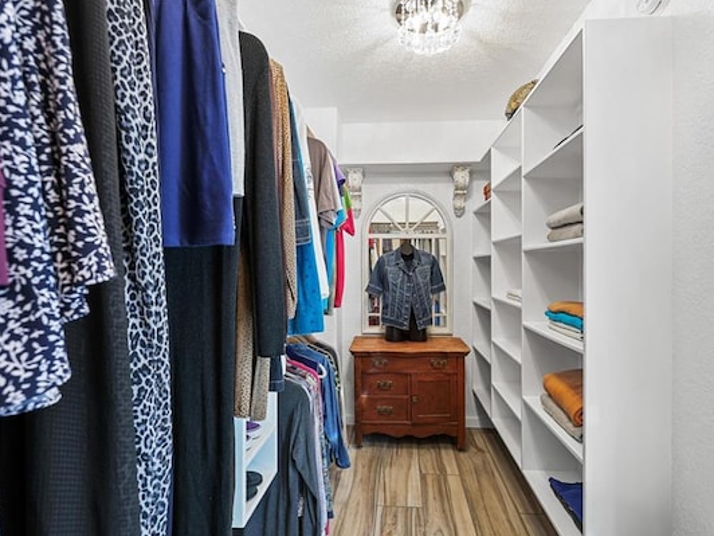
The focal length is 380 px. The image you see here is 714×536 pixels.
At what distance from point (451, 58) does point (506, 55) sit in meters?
0.29

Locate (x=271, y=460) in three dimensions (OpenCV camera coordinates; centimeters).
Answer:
(-30, 69, 138)

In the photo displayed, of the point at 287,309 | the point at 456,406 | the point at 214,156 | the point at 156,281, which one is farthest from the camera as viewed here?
the point at 456,406

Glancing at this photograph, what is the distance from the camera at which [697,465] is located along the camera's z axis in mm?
1046

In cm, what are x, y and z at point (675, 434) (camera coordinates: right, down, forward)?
(99, 52, 114)

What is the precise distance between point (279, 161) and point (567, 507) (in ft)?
5.26

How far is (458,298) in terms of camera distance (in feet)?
10.4

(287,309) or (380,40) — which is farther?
(380,40)

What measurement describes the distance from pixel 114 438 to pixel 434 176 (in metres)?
3.05

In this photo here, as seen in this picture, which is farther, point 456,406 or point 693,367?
point 456,406

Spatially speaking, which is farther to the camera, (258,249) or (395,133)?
(395,133)

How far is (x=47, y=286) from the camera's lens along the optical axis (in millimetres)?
358

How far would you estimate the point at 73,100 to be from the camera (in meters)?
0.40

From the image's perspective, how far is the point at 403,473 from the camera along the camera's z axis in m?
2.35

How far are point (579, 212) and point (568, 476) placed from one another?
1209mm

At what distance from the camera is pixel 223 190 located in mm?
651

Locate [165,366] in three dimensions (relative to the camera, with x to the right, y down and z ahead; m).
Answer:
(-0.29, 0.15, 0.59)

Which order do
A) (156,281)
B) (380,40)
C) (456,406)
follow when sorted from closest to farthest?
(156,281)
(380,40)
(456,406)

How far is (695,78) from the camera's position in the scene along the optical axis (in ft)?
3.44

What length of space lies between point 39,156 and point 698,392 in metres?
1.51

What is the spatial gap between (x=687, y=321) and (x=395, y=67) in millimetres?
1869

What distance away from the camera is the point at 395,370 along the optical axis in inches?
107

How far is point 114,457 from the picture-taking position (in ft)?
1.45
